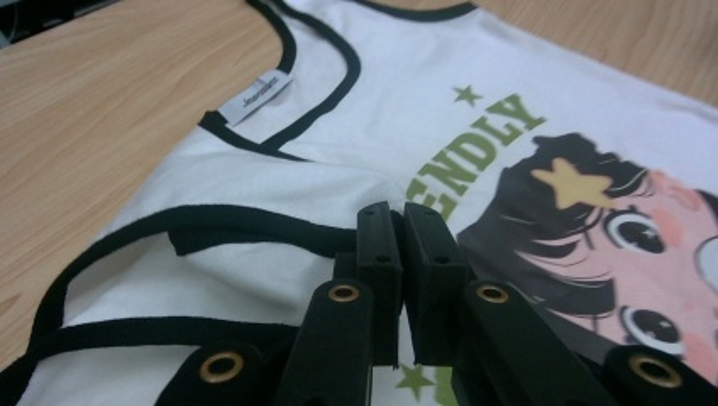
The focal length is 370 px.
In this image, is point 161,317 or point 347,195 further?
point 347,195

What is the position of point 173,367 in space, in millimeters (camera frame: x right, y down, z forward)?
(-58, 52, 115)

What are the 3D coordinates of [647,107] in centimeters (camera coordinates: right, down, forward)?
(17.3, -5.8, 21.9)

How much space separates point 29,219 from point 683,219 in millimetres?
308

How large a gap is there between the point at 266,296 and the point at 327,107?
0.124m

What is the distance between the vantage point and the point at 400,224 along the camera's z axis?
110mm

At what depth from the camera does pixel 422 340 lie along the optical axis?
0.077m

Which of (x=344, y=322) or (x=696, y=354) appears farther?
(x=696, y=354)

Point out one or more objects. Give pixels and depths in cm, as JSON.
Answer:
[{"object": "black-edged strap", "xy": [246, 224], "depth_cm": 13.8}, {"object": "yellow star", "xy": [578, 181], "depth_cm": 18.6}, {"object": "small neck label", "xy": [261, 95], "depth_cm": 22.3}]

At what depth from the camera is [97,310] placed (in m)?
0.134

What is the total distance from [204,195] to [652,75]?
0.293m

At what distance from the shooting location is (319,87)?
9.00 inches

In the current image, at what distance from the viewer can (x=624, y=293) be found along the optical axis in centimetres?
14.8

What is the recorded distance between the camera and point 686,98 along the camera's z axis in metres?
0.220

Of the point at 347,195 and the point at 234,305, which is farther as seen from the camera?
the point at 347,195

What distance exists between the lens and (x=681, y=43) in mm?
271

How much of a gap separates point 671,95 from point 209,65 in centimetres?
29.5

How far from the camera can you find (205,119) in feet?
0.689
